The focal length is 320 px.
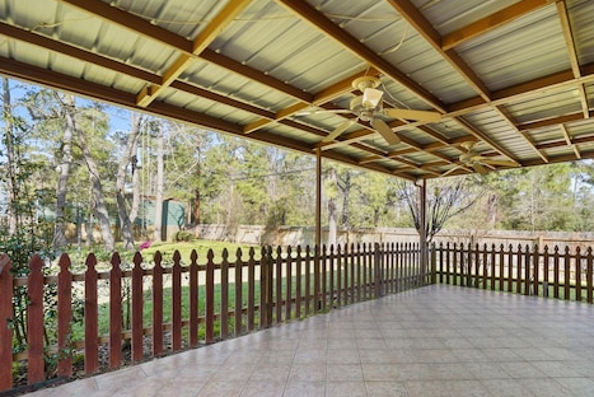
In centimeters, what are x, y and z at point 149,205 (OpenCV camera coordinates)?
(-763, 49, 1816)

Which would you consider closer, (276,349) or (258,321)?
(276,349)

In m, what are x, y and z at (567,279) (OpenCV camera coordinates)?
(4.87, 1.45, 4.94)

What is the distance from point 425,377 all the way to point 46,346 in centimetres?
325

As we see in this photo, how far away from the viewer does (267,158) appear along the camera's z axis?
17.7 m

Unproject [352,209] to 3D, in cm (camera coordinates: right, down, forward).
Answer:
(291, 59, 1549)

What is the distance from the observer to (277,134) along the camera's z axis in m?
5.07

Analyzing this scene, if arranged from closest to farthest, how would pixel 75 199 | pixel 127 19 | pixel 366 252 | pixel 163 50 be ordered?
1. pixel 127 19
2. pixel 163 50
3. pixel 366 252
4. pixel 75 199

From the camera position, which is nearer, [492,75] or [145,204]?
[492,75]

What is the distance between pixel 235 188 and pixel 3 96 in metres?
9.94

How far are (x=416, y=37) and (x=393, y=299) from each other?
4.35m

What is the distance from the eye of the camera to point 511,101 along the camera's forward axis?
3323mm

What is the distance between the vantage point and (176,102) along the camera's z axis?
4033mm

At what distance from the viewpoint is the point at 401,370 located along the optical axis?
101 inches

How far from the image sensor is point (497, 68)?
9.37ft

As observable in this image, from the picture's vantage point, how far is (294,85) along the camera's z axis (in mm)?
3520

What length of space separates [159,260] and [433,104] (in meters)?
3.36

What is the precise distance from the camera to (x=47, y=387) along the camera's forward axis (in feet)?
8.81

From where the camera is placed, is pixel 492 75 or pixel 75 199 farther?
pixel 75 199

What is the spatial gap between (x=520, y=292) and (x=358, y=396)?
17.5ft

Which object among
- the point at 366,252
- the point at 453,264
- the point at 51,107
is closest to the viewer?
the point at 366,252

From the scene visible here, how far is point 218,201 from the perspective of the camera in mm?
18252

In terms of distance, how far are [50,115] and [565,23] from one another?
1137cm
